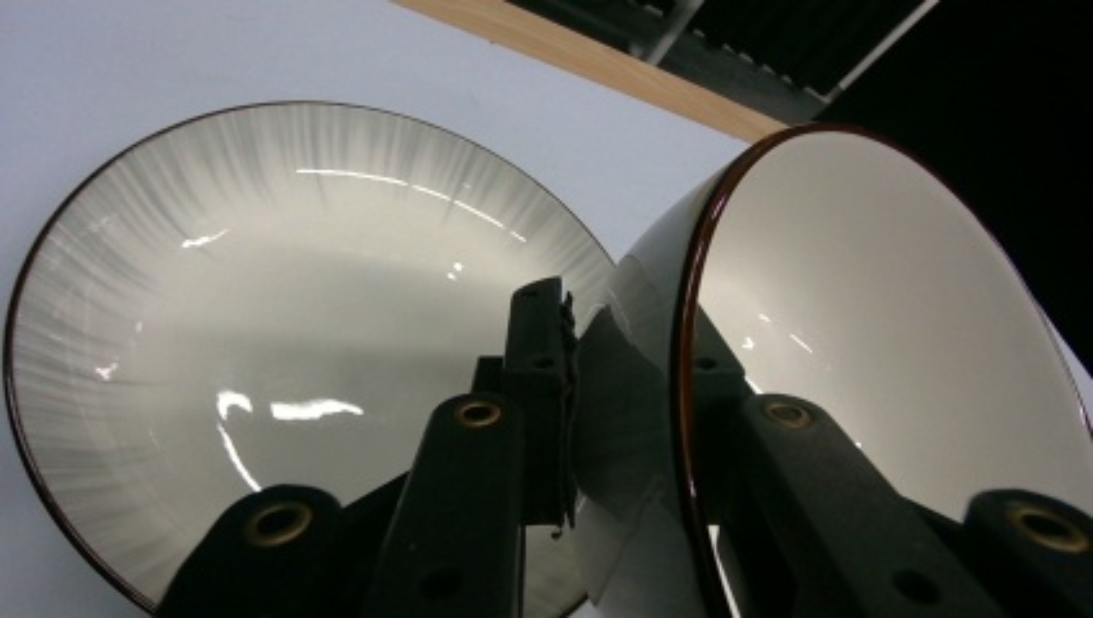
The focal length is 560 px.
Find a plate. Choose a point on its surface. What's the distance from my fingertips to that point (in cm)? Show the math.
Where the fingertips would meet: at (594, 346), depth ≈ 11.4 cm
Plate: at (279, 266), depth ≈ 18.5 cm
Ahead = object depth - fingertip depth = 18.5 - 11.4 = 7.1 cm
Right of the fingertips ≈ -9.8 cm
Down from the fingertips ≈ -2.2 cm
Total distance = √(ahead² + right² + down²) = √(7.1² + (-9.8)² + (-2.2)²) = 12.3 cm
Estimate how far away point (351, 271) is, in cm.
19.7
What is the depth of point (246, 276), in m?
0.177
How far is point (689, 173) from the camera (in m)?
0.361
